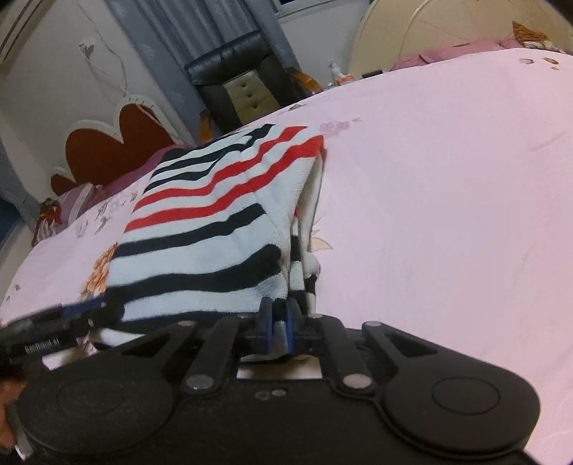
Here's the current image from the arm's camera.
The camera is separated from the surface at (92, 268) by 13.9 in.
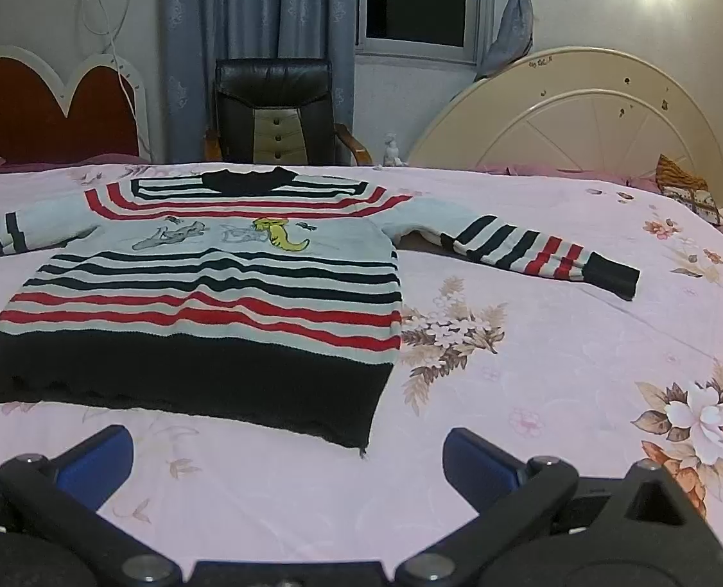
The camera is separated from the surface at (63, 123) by 66.5 in.
